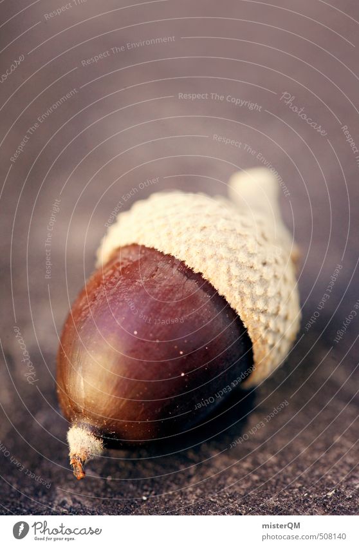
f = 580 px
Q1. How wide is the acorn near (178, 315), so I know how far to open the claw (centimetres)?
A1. approx. 1.6 cm

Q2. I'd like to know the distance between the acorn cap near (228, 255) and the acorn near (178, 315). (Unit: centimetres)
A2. approx. 0.6 cm

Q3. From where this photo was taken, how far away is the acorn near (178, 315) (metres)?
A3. approx. 0.042 m

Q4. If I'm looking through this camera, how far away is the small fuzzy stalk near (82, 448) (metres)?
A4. approx. 0.042 m

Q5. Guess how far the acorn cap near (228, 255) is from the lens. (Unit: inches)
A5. approx. 1.7 in

